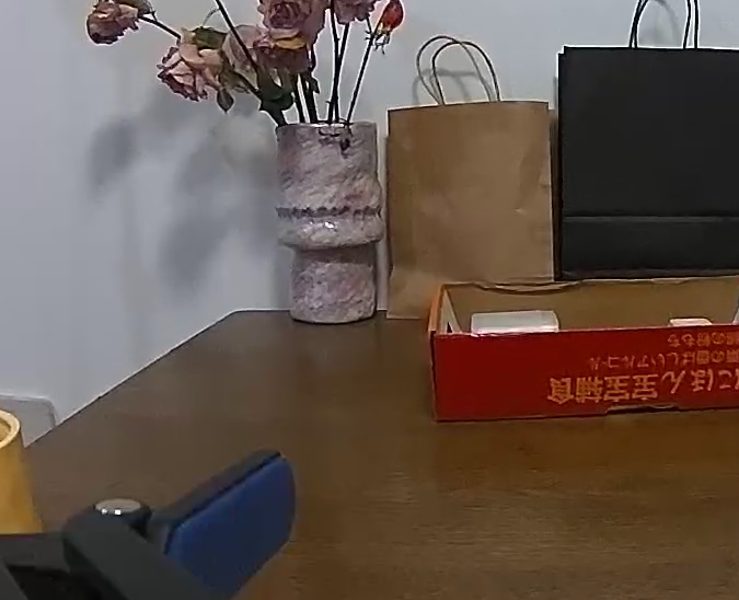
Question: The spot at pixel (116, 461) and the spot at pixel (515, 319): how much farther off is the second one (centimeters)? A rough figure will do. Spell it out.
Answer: Twenty-two centimetres

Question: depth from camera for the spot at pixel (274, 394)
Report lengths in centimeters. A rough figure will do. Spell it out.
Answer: Seventy-three centimetres

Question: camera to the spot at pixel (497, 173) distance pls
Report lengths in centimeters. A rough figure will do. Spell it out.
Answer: Ninety-eight centimetres

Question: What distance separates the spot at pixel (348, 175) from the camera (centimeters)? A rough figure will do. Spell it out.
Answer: Ninety-seven centimetres

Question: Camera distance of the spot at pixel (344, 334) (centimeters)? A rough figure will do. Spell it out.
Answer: Ninety-four centimetres

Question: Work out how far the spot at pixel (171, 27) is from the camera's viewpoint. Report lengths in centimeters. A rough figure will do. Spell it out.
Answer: One hundred eight centimetres

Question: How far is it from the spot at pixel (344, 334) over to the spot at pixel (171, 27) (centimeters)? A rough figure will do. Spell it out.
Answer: Fifty centimetres

